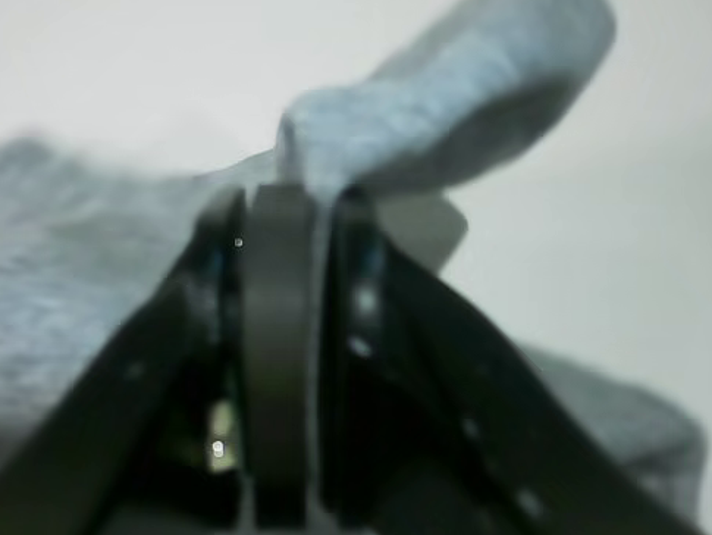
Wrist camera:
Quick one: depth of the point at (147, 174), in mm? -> 214mm from the camera.
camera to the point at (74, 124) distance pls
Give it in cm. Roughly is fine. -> The point at (74, 124) sits about 22cm away.
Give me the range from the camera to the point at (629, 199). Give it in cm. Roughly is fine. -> Its depth is about 23cm.
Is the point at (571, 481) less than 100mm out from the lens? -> Yes
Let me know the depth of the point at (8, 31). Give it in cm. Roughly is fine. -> Maybe 22cm.
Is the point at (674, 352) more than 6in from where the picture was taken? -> Yes
